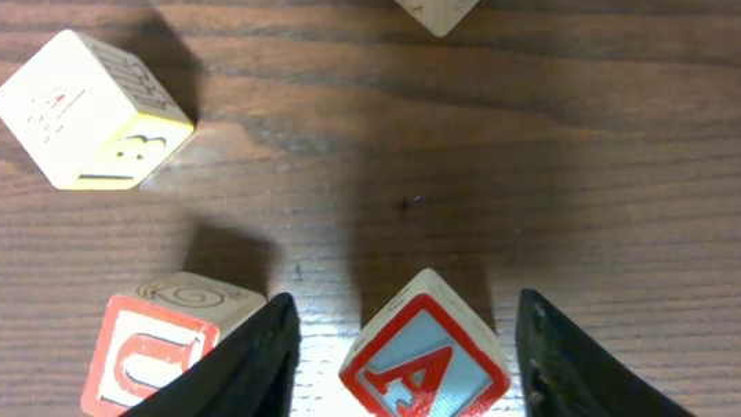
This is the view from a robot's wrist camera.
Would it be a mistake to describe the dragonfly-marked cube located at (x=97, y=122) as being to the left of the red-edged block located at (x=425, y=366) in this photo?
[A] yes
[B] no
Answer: [B]
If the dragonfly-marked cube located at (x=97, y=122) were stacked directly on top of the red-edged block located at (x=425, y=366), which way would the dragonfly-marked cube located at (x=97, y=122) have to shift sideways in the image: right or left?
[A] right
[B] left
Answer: [A]
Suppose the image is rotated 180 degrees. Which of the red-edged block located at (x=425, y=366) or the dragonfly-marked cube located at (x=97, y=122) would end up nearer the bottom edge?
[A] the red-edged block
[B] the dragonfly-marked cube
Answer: [B]
